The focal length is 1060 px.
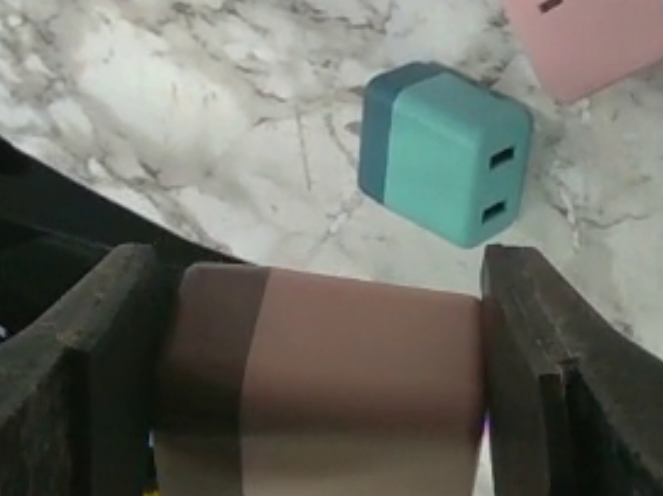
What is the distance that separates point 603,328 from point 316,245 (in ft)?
0.982

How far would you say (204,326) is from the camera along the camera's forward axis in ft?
0.485

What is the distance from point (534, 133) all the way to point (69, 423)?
228mm

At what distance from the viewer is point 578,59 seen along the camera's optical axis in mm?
248

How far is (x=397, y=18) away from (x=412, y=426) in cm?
21.3

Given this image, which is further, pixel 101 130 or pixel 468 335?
pixel 101 130

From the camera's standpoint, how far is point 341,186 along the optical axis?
38.2cm

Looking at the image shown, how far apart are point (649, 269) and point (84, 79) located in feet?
1.013

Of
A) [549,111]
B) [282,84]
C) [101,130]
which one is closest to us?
[549,111]

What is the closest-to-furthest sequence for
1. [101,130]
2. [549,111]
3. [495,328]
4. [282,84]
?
[495,328]
[549,111]
[282,84]
[101,130]

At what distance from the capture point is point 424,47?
0.325 meters

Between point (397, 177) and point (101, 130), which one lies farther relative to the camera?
point (101, 130)

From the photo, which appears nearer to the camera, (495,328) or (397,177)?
(495,328)

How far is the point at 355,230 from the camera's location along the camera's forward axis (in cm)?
38.5

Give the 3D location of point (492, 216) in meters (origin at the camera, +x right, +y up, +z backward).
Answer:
(0.048, 0.010, -0.311)

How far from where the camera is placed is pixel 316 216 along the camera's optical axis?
0.399 meters

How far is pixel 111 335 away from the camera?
11.0 centimetres

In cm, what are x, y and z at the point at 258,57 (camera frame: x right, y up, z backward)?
(-2.7, 7.2, -39.3)

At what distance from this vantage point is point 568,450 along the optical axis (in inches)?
3.54

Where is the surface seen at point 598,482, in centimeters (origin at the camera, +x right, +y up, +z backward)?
(2.0, -1.7, -8.0)

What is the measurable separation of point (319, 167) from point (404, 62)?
68 mm

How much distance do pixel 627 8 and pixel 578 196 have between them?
0.078m

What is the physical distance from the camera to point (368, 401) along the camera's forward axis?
13.9cm
